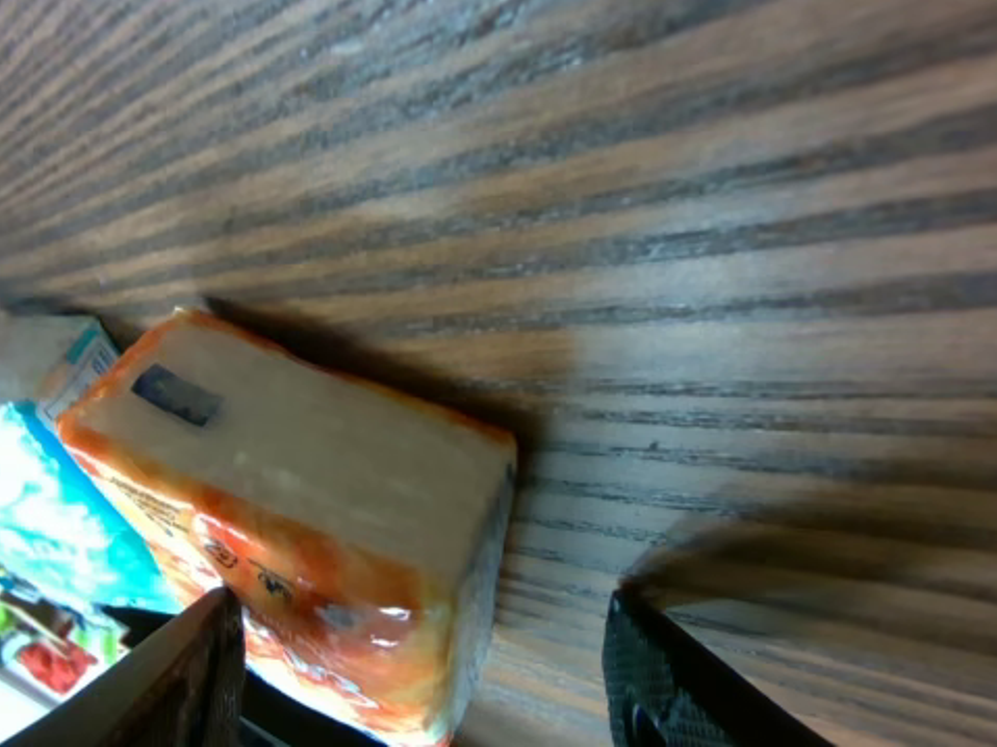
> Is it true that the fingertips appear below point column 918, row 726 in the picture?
no
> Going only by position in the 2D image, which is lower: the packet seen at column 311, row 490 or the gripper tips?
the gripper tips
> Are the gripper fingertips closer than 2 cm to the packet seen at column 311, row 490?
no
